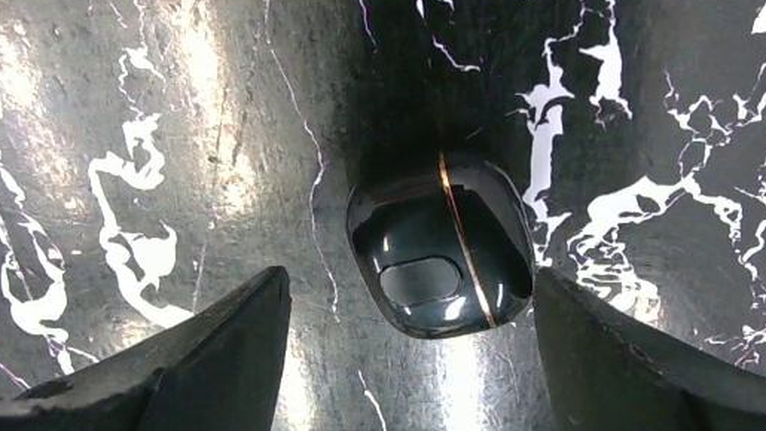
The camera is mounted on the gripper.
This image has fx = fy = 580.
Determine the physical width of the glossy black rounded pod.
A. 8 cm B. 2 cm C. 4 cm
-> C.
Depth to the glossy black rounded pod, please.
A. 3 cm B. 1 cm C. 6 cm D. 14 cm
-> D.
